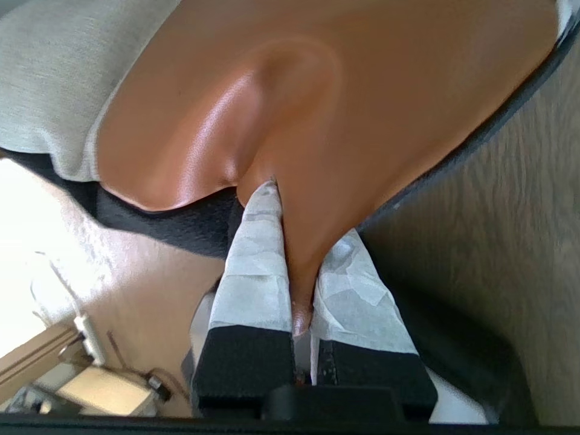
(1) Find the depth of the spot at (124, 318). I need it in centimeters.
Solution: 120
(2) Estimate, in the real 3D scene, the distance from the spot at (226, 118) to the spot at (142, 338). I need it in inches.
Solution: 48
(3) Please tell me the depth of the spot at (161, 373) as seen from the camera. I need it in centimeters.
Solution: 120
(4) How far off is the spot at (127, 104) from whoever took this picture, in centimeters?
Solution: 18
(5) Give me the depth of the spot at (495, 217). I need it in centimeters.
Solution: 55
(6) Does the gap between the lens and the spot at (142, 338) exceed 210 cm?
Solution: no
